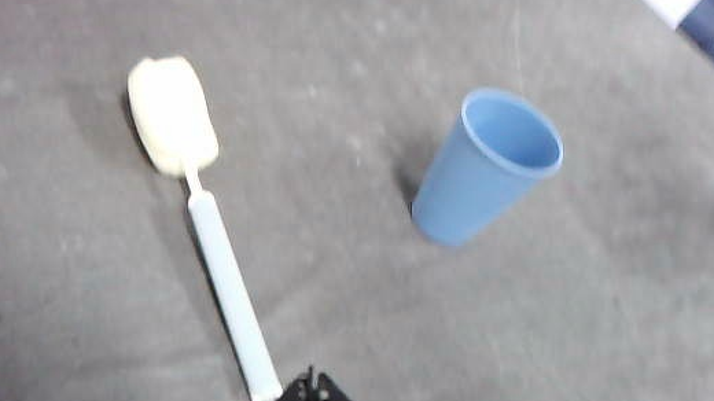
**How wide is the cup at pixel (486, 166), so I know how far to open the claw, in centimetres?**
My estimate is 6.9 centimetres.

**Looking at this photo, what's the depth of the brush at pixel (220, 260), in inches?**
16.2 inches.

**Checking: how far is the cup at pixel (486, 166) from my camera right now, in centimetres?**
Approximately 42.8 centimetres.

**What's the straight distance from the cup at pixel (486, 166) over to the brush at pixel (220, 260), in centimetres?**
Close to 19.2 centimetres.

